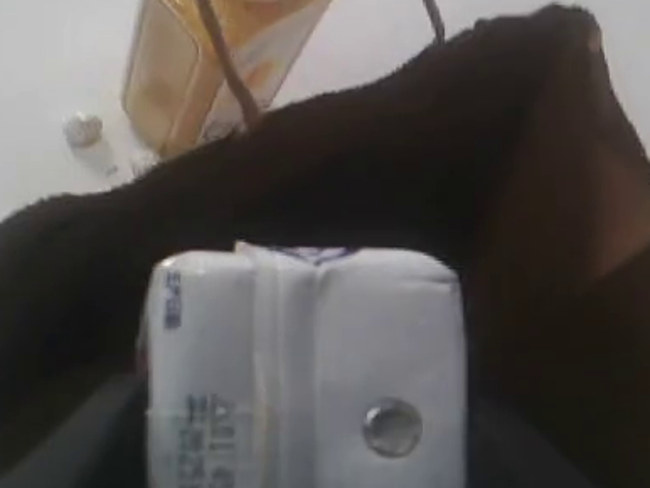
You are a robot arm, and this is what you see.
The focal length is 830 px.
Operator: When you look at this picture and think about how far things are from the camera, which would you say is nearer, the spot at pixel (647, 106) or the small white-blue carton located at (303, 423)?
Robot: The small white-blue carton located at (303, 423)
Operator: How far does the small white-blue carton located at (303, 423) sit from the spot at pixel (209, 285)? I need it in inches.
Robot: 0.8 inches
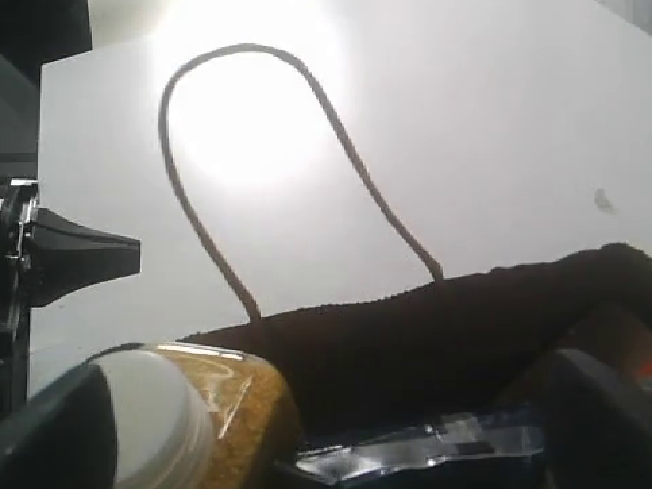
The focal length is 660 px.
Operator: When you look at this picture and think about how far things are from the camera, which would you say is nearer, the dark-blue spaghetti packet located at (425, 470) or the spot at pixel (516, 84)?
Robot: The dark-blue spaghetti packet located at (425, 470)
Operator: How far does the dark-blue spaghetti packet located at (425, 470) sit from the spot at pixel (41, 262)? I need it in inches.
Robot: 11.2 inches
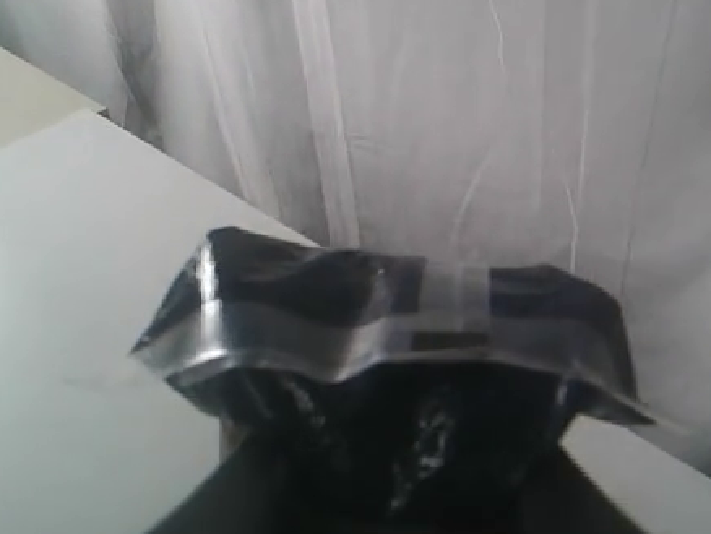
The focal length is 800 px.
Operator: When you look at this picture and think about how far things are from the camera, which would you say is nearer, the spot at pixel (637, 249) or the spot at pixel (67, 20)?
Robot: The spot at pixel (637, 249)
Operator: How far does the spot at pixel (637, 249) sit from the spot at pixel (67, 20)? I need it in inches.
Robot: 48.9 inches
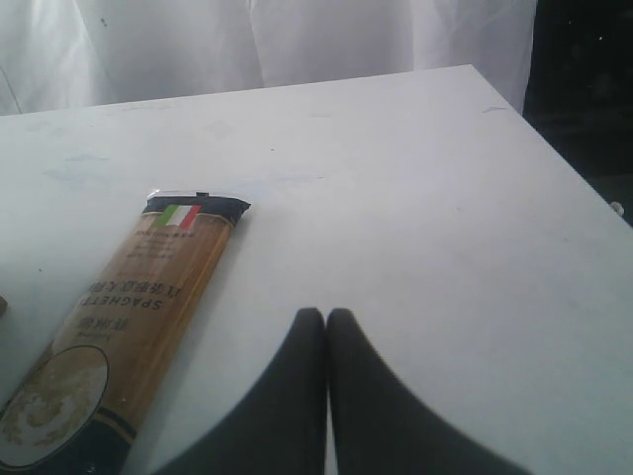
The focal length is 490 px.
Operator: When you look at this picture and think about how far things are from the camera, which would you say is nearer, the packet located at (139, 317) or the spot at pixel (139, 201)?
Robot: The packet located at (139, 317)
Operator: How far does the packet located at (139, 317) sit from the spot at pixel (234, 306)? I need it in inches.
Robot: 2.8 inches
